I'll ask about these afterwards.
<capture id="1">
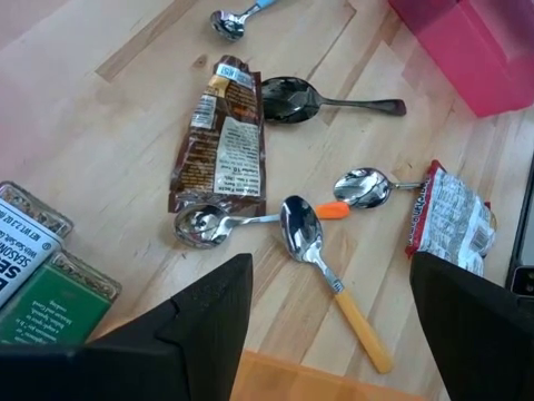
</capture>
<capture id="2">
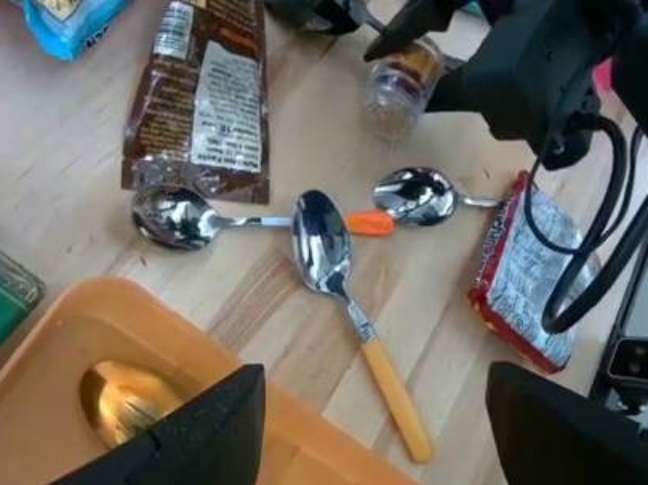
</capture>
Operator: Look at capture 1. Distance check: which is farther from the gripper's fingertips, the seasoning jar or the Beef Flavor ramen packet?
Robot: Beef Flavor ramen packet
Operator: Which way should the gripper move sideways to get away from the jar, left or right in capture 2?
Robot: left
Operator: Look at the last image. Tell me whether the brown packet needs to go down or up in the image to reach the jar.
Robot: up
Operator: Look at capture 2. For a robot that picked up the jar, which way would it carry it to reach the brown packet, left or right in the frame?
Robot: left
